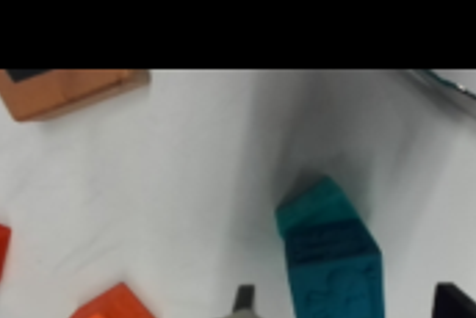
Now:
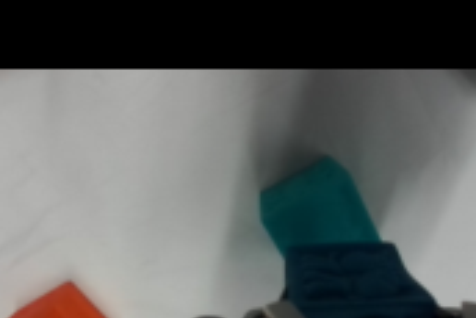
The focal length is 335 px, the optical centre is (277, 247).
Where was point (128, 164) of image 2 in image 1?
[172, 186]
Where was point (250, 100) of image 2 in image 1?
[268, 134]
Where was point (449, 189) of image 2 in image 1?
[431, 199]
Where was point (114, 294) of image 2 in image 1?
[158, 292]
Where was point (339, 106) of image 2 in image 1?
[338, 136]
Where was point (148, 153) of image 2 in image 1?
[187, 177]
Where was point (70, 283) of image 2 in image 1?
[122, 283]
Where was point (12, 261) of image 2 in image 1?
[76, 267]
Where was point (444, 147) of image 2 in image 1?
[425, 166]
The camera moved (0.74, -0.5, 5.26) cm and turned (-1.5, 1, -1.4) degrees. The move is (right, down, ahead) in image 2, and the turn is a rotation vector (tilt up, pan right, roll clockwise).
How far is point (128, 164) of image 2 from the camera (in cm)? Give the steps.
Same point in image 1: (172, 186)
Lens distortion: small
Corrected for the turn = (172, 186) rotated by (1.5, -1, 1.4) degrees = (167, 174)
Shift in x = 167 - 128 = 39 px
Pixels from centre = 167 - 277 = -110 px
Depth = (focal length × move right - pixels from centre × move ahead) / shift = (335 × 0.74 - (-110) × 5.26) / 39 = (247.9 - (-578.6)) / 39 = 826.5 / 39 = 21.2 cm
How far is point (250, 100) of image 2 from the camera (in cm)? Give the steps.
Same point in image 1: (268, 134)
Lens distortion: small
Corrected for the turn = (268, 134) rotated by (1.5, -1, 1.4) degrees = (265, 124)
Shift in y = 124 - 100 = 24 px
Pixels from centre = 124 - 247 = -123 px
Depth = (focal length × move down - pixels from centre × move ahead) / shift = (335 × (-0.5) - (-123) × 5.26) / 24 = (-167.5 - (-646.98)) / 24 = 479.48 / 24 = 20.0 cm
